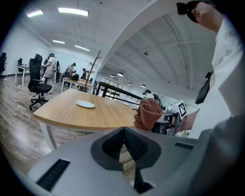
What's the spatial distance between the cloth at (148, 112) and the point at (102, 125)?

0.32 m

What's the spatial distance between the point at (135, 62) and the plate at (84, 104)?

4.75 m

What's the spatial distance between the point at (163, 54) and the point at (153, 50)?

0.60 m

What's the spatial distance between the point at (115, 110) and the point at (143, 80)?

6.38 m

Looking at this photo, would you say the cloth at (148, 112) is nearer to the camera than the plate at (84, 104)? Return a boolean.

true

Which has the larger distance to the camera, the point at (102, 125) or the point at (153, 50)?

the point at (153, 50)

